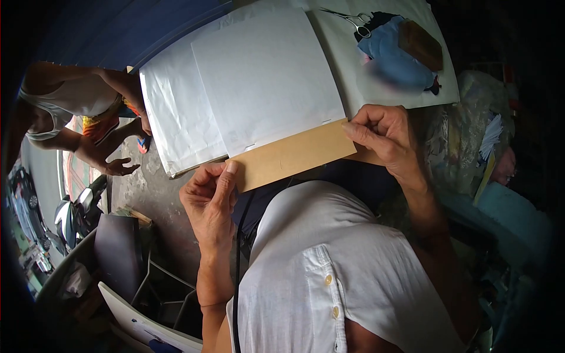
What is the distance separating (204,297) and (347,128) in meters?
0.391

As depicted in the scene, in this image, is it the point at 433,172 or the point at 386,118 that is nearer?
the point at 386,118

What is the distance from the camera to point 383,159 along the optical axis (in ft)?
0.580

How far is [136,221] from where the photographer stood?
92.1cm

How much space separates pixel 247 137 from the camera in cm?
21.5

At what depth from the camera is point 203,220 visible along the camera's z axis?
0.197 m

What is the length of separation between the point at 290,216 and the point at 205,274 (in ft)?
0.627

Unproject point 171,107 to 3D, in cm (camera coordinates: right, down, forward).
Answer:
(-15.5, -9.8, 20.6)

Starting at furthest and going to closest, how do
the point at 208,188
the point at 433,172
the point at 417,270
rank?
the point at 433,172 → the point at 208,188 → the point at 417,270

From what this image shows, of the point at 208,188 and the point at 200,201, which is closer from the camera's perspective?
the point at 200,201

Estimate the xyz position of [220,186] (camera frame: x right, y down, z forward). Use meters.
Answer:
(-0.073, 0.011, 0.204)

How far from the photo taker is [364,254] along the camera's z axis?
18.6 cm

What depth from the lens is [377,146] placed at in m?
0.177

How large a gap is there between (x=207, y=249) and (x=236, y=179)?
4.03 inches

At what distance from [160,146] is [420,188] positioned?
375 mm

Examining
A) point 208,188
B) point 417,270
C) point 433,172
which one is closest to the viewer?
point 417,270

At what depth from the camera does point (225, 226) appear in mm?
205

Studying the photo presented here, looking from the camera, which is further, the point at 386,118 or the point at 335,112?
the point at 335,112

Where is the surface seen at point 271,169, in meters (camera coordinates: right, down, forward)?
(-0.014, -0.009, 0.223)

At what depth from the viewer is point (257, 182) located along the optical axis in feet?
0.746

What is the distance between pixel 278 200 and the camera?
1.353ft

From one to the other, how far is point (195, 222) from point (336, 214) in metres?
0.231

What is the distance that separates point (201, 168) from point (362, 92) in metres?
0.240
